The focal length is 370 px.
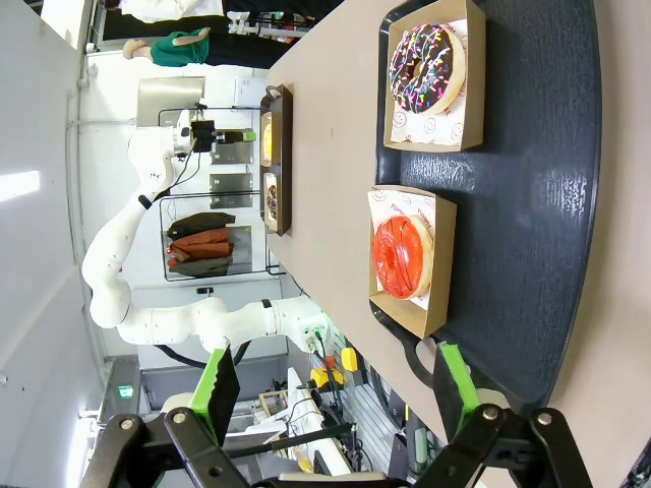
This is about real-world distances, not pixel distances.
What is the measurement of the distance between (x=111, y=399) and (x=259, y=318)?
373.0 cm

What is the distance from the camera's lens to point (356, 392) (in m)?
0.968

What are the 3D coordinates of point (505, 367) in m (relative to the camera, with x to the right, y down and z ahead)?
(0.159, 0.102, 0.291)

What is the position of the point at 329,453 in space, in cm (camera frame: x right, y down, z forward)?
(0.8, 61.8, 101.8)

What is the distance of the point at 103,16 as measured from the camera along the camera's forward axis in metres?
2.925

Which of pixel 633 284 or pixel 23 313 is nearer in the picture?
pixel 633 284

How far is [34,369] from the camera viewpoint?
6.912 ft

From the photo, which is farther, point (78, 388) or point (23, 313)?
point (78, 388)

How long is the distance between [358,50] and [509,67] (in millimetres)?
318

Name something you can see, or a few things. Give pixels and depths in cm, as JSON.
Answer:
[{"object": "red donut", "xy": [402, 255], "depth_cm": 38.1}]

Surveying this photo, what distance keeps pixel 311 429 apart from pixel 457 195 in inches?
40.24

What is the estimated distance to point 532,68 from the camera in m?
0.233

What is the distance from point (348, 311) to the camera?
0.626m

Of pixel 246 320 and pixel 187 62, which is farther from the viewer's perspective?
pixel 187 62

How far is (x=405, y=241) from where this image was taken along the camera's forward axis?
1.232 feet

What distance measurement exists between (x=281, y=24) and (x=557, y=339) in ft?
10.144

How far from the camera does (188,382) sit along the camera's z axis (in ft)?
14.451

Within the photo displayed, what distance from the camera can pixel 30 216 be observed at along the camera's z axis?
7.456ft
